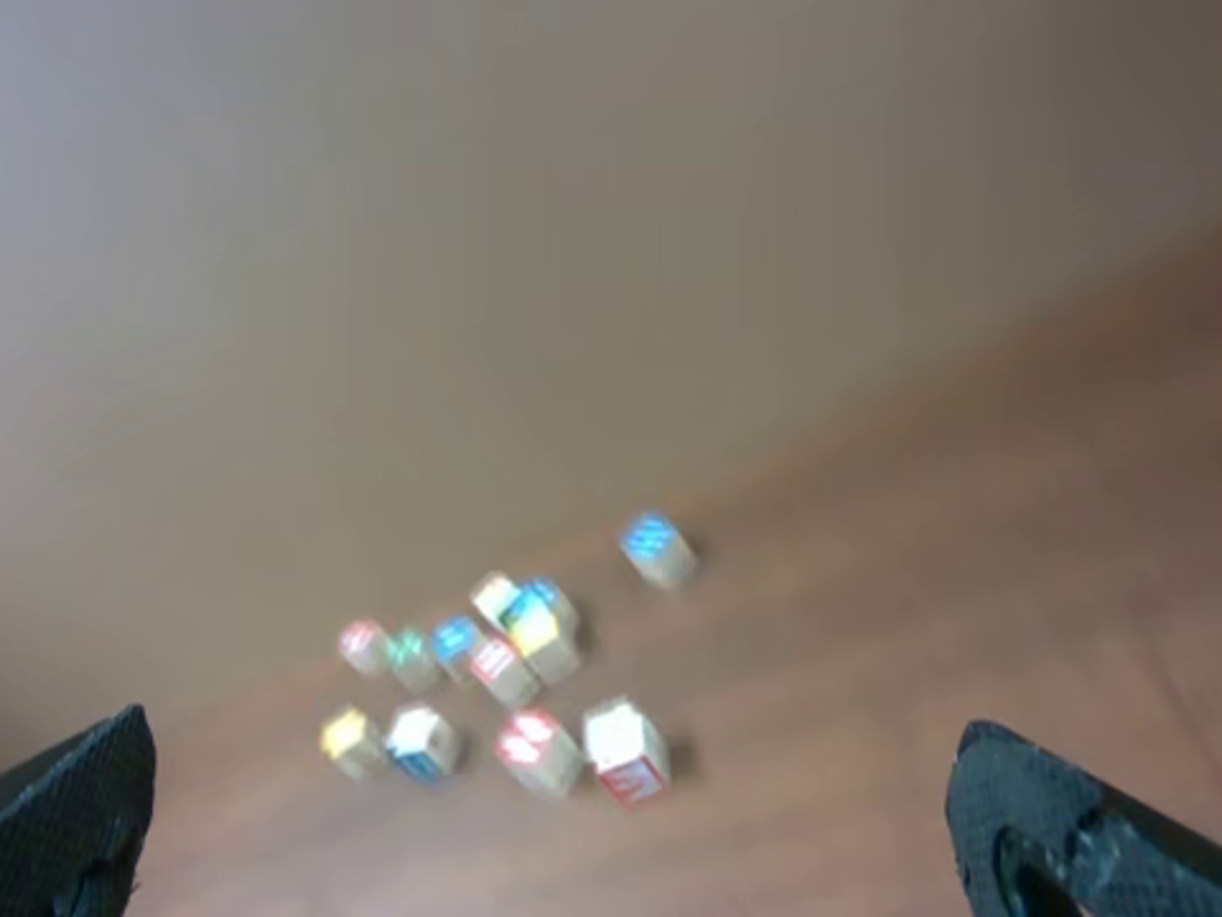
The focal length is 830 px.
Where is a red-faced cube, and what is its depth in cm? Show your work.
Position in the image: (625, 742)
Endpoints: (604, 707), (649, 795)
Size in pixels = sqrt((649 - 604)^2 + (795 - 707)^2) = 99 px
Physical size: about 4.9 cm
Depth = focal length * physical size / size in pixels = 830 * 4.9 / 99 = 41.1 cm
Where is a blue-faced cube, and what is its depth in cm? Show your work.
Position in the image: (653, 543)
Endpoints: (632, 524), (686, 578)
Size in pixels = sqrt((686 - 632)^2 + (578 - 524)^2) = 76 px
Physical size: about 5.3 cm
Depth = focal length * physical size / size in pixels = 830 * 5.3 / 76 = 57.9 cm
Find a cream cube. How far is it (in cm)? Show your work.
Position in the image: (352, 747)
Endpoints: (329, 719), (380, 770)
Size in pixels = sqrt((380 - 329)^2 + (770 - 719)^2) = 72 px
Physical size: about 5.2 cm
Depth = focal length * physical size / size in pixels = 830 * 5.2 / 72 = 59.9 cm
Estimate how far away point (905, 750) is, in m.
0.35
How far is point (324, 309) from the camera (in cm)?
63.4
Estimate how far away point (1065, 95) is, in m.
0.50
